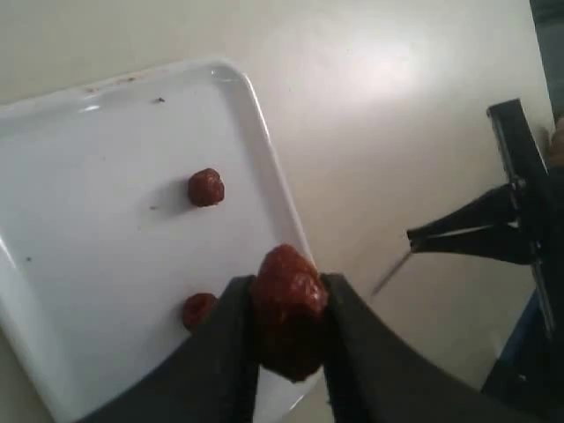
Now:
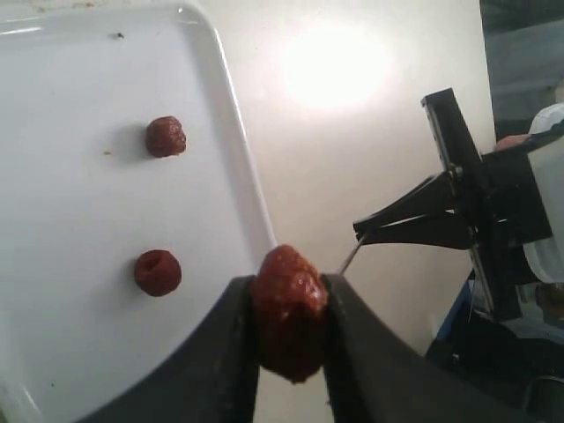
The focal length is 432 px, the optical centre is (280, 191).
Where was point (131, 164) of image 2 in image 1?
[175, 216]
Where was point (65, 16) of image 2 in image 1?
[111, 92]
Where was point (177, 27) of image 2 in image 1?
[212, 84]
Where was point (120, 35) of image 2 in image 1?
[161, 100]
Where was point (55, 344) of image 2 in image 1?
[114, 386]
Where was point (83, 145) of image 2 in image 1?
[132, 205]
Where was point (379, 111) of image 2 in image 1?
[422, 131]
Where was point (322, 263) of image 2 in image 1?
[369, 291]
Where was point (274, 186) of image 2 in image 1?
[314, 220]
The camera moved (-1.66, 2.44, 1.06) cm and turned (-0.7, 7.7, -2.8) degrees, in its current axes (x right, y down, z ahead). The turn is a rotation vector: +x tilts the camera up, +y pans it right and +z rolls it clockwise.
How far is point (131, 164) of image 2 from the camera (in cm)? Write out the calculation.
In image 1: (175, 216)
Lens distortion: small
Without the rotation = (175, 216) rotated by (0.7, -7.7, 2.8) degrees = (110, 205)
Disparity in y = 205 - 164 = 41 px
Pixels from centre = 205 - 191 = 14 px
Depth = (focal length * move down - pixels from centre * move ahead) / disparity = (432 * 2.44 - 14 * 1.06) / 41 = (1054.08 - 14.84) / 41 = 1039.24 / 41 = 25.3 cm
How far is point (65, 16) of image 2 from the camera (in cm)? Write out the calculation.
In image 1: (111, 92)
Lens distortion: small
Without the rotation = (111, 92) rotated by (0.7, -7.7, 2.8) degrees = (45, 70)
Disparity in y = 70 - 16 = 54 px
Pixels from centre = 70 - 191 = -121 px
Depth = (focal length * move down - pixels from centre * move ahead) / disparity = (432 * 2.44 - (-121) * 1.06) / 54 = (1054.08 - (-128.26)) / 54 = 1182.34 / 54 = 21.9 cm
